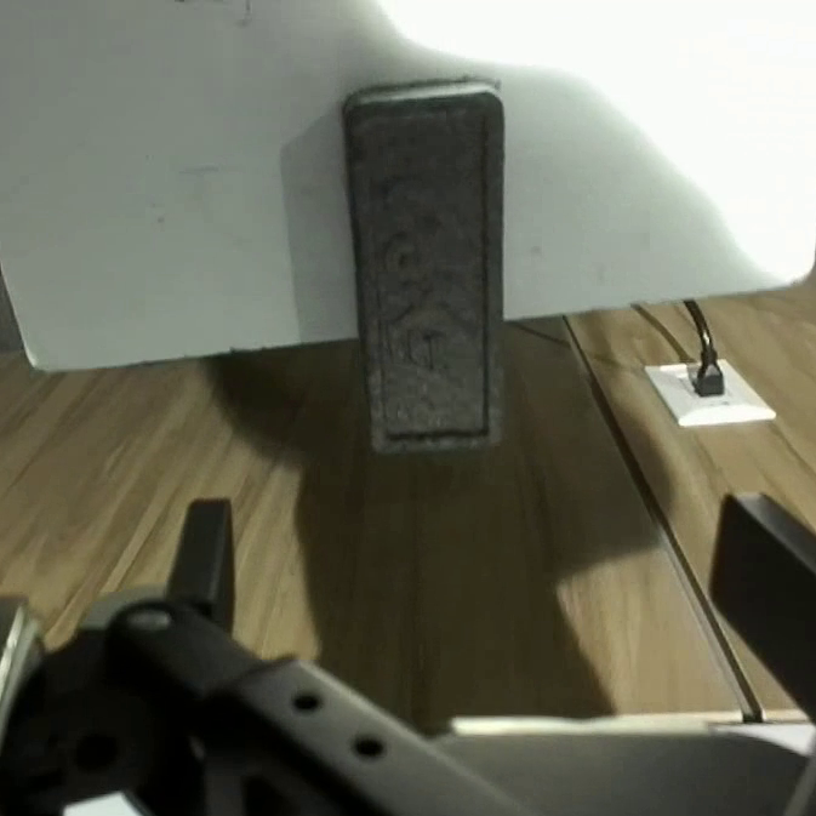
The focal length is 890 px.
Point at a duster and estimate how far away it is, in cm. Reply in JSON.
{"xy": [439, 258], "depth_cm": 30.4}
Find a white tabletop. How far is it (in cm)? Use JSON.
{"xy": [125, 244], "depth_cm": 33.7}
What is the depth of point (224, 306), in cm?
34.5
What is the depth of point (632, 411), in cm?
89.6
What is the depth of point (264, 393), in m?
1.11
